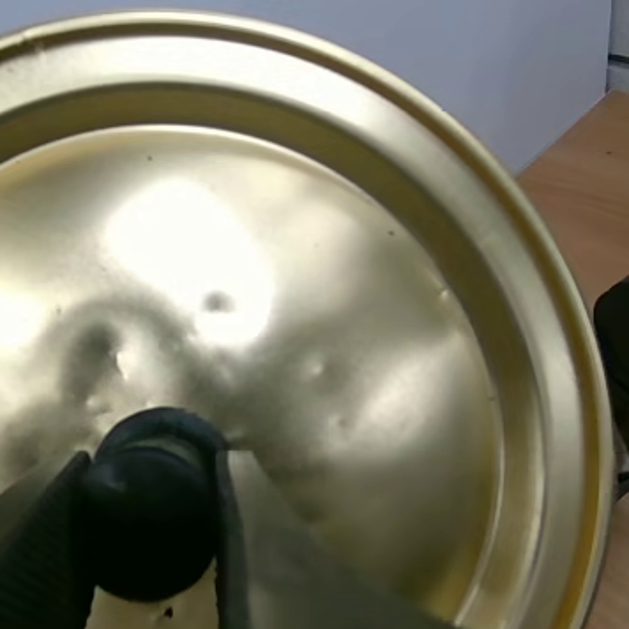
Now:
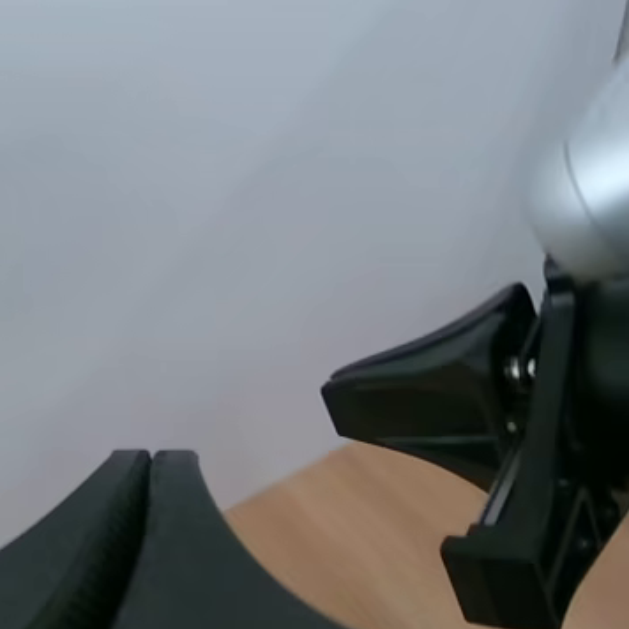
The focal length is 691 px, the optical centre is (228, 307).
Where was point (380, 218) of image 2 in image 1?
[389, 29]
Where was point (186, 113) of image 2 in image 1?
out of view
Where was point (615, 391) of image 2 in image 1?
moved
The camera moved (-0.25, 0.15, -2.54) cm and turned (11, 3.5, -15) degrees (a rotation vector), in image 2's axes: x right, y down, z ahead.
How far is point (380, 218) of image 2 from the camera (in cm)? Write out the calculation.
In image 1: (389, 29)
Lens distortion: small
Without the rotation = (389, 29) rotated by (-11, -3.5, 15) degrees = (384, 217)
Shift in x = 384 - 380 = 4 px, too small to triangulate
Estimated depth ~ 57.7 cm
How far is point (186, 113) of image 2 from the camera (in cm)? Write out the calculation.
In image 1: out of view, so can't triangulate
Estimated depth ~ 43.6 cm
